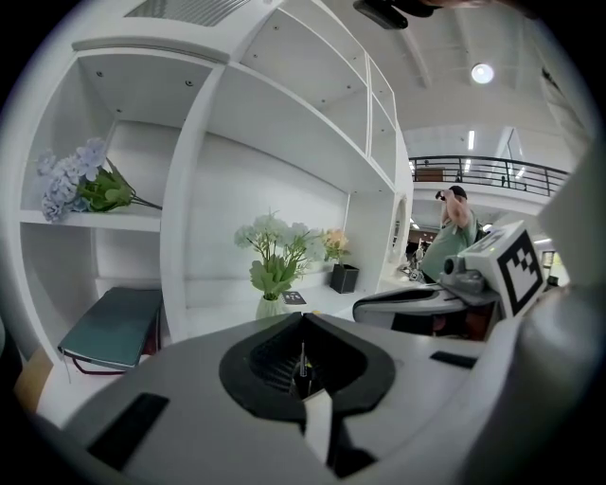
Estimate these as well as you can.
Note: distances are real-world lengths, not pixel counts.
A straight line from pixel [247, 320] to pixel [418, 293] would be 40 cm long.
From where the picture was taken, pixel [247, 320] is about 36 cm away.
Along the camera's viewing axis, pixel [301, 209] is 56 cm out.
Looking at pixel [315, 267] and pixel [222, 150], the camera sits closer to pixel [222, 150].
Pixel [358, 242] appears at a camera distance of 69 cm.
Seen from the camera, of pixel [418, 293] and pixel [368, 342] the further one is pixel [418, 293].
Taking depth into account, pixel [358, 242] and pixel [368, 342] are 68 cm apart.
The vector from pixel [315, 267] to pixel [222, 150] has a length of 58 cm.
